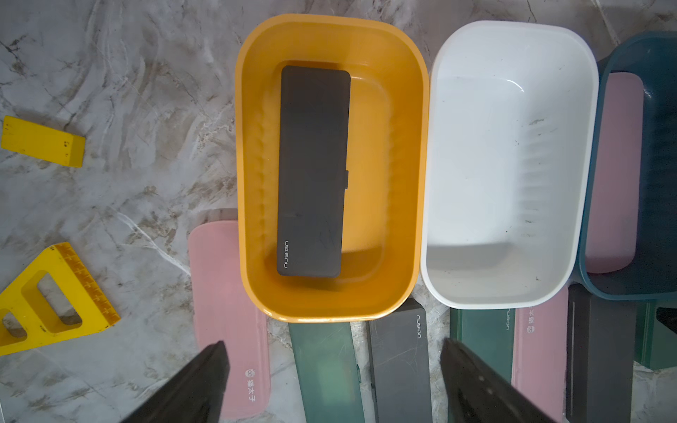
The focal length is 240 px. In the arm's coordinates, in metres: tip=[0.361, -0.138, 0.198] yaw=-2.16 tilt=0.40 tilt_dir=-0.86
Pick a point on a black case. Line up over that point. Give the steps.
Black case: pixel (316, 90)
Going straight down, the gripper lands at: (318, 257)
Gap right in the picture: about -0.002 m
Gap up in the picture: about 0.154 m
Picture right, in the arm's axes = (cos(yaw), sin(yaw)) = (cos(-2.16), sin(-2.16)) = (-0.556, -0.831)
Picture up, in the arm's axes = (-sin(yaw), cos(yaw)) = (0.831, -0.556)
Move = gap right * picture right + gap up * picture up = -0.002 * (-0.556, -0.831) + 0.154 * (0.831, -0.556) = (0.129, -0.084) m
Goal = tip + move = (0.361, -0.138) + (0.129, -0.084) = (0.490, -0.222) m
Distance to move = sqrt(0.129^2 + (-0.084)^2) = 0.154 m
Lined up before moving (within 0.02 m)? 0.154 >= 0.02, so no
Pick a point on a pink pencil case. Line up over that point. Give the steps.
Pink pencil case: pixel (229, 319)
Going straight down, the gripper lands at: (318, 257)
Gap right in the picture: about -0.098 m
Gap up in the picture: about -0.066 m
Picture right, in the arm's axes = (cos(yaw), sin(yaw)) = (cos(-2.16), sin(-2.16)) = (-0.556, -0.831)
Picture up, in the arm's axes = (-sin(yaw), cos(yaw)) = (0.831, -0.556)
Move = gap right * picture right + gap up * picture up = -0.098 * (-0.556, -0.831) + (-0.066) * (0.831, -0.556) = (0.000, 0.118) m
Goal = tip + move = (0.361, -0.138) + (0.000, 0.118) = (0.361, -0.020) m
Distance to move = sqrt(0.000^2 + 0.118^2) = 0.118 m
Lined up before moving (within 0.02 m)? 0.118 >= 0.02, so no
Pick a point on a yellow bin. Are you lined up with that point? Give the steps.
Yellow bin: pixel (358, 46)
Going straight down, the gripper lands at: (318, 257)
Gap right in the picture: about 0.036 m
Gap up in the picture: about 0.187 m
Picture right, in the arm's axes = (cos(yaw), sin(yaw)) = (cos(-2.16), sin(-2.16)) = (-0.556, -0.831)
Picture up, in the arm's axes = (-sin(yaw), cos(yaw)) = (0.831, -0.556)
Move = gap right * picture right + gap up * picture up = 0.036 * (-0.556, -0.831) + 0.187 * (0.831, -0.556) = (0.135, -0.134) m
Goal = tip + move = (0.361, -0.138) + (0.135, -0.134) = (0.496, -0.272) m
Distance to move = sqrt(0.135^2 + (-0.134)^2) = 0.190 m
Lined up (within 0.02 m)? 0.190 >= 0.02, so no
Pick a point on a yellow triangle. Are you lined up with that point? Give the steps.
Yellow triangle: pixel (55, 332)
Going straight down, the gripper lands at: (318, 257)
Gap right in the picture: about -0.276 m
Gap up in the picture: about -0.073 m
Picture right, in the arm's axes = (cos(yaw), sin(yaw)) = (cos(-2.16), sin(-2.16)) = (-0.556, -0.831)
Picture up, in the arm's axes = (-sin(yaw), cos(yaw)) = (0.831, -0.556)
Move = gap right * picture right + gap up * picture up = -0.276 * (-0.556, -0.831) + (-0.073) * (0.831, -0.556) = (0.093, 0.270) m
Goal = tip + move = (0.361, -0.138) + (0.093, 0.270) = (0.454, 0.132) m
Distance to move = sqrt(0.093^2 + 0.270^2) = 0.286 m
Lined up (within 0.02 m)? 0.286 >= 0.02, so no
